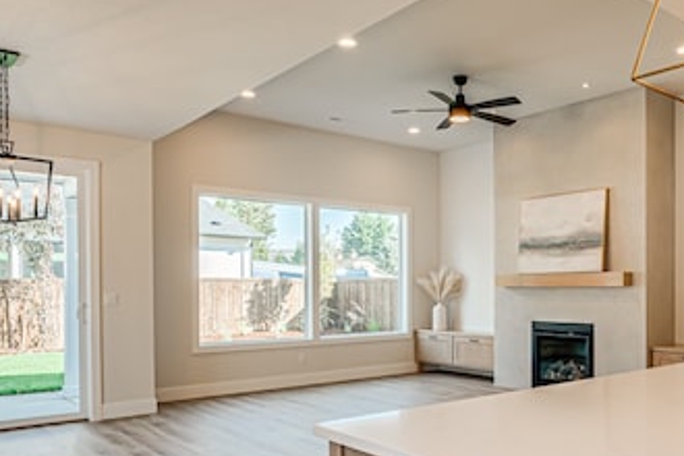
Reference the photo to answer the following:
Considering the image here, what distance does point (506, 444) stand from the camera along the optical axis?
131cm

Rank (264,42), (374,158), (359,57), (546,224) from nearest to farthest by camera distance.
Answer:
(264,42) < (359,57) < (546,224) < (374,158)

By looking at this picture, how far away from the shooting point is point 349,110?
7070 millimetres

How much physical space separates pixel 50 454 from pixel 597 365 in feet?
15.8

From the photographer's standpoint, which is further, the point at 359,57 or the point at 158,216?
the point at 158,216

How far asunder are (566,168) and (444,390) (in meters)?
2.75

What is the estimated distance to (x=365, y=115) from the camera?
23.6 feet

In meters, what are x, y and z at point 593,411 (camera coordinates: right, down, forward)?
(0.67, 0.49, 1.64)

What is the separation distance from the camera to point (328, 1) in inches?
134

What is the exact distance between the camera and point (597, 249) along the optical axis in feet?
20.6

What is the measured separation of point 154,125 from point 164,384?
2673mm

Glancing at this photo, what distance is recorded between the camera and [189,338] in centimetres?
706

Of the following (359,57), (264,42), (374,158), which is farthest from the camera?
(374,158)

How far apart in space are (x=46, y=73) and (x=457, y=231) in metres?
5.58

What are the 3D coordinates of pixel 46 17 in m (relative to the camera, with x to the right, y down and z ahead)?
(-1.54, -1.11, 3.74)

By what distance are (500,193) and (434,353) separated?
7.79ft

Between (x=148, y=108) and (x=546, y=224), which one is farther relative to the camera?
(x=546, y=224)

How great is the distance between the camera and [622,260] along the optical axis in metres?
6.13

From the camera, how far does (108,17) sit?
373 centimetres

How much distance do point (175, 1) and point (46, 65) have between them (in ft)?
4.84

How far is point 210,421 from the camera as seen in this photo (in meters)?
5.86

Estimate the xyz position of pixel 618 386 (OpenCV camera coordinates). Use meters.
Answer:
(0.91, 0.52, 2.03)
